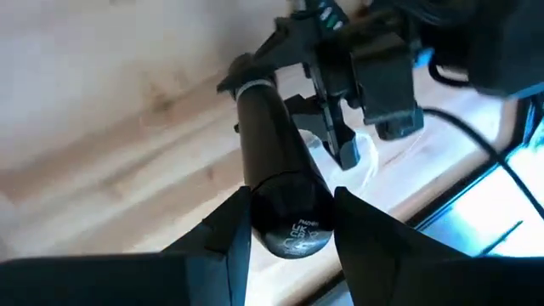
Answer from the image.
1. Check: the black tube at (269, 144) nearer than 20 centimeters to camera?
Yes.
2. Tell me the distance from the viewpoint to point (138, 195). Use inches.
11.5 inches.
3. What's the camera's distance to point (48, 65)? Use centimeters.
22.2 centimeters.
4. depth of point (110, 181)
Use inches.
10.8 inches.
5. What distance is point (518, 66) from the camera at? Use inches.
6.0 inches.
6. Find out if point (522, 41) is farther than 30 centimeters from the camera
No.
